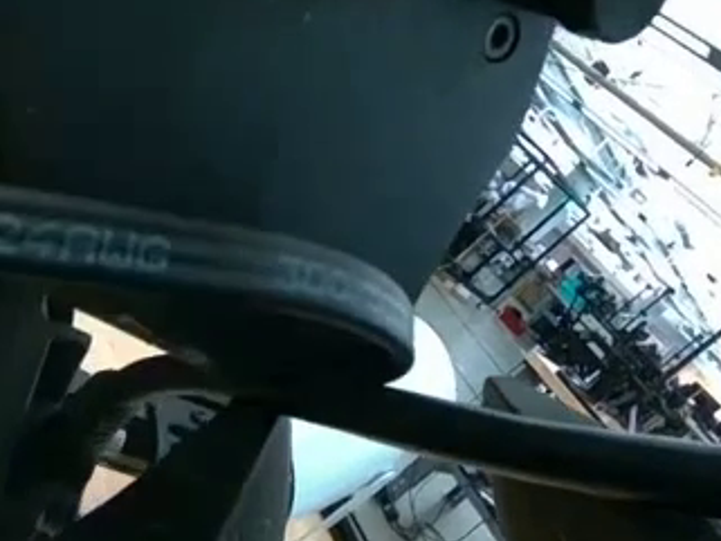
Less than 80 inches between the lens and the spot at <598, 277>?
no

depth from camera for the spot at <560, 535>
3.2 inches

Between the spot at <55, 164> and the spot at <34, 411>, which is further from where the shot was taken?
the spot at <34, 411>

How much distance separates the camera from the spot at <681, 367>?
162.7 inches

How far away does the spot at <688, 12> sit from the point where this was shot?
170.4 inches

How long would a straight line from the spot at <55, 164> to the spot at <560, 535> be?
2.6 inches

